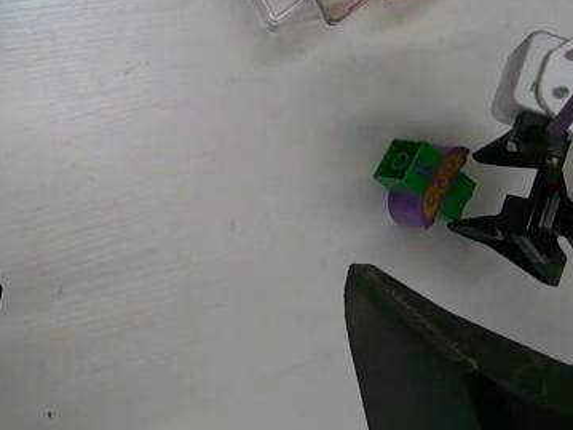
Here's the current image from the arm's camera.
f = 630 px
What distance separates the spot at pixel column 51, row 114 from the camera in mm? Answer: About 334mm.
What distance separates the spot at pixel column 245, row 245 from the camera in mm? Answer: About 409mm.
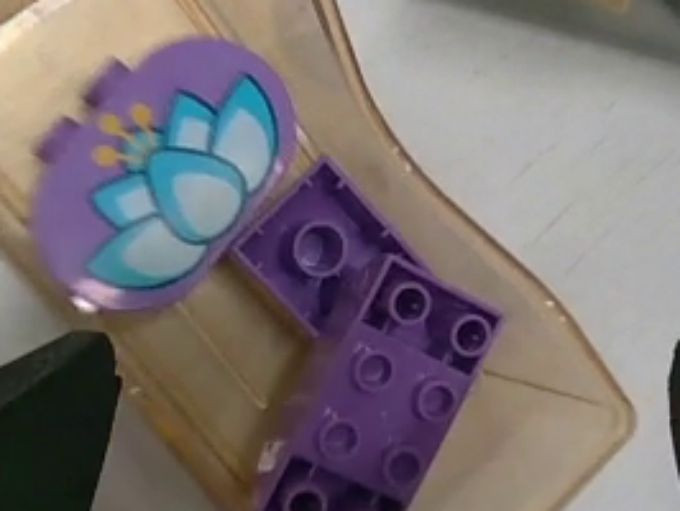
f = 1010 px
What distance separates the spot at pixel column 466, row 496 from the camera in mm? Answer: About 278mm.
What distance separates the spot at pixel column 282, row 376 from the camera in mm? Answer: About 256mm.
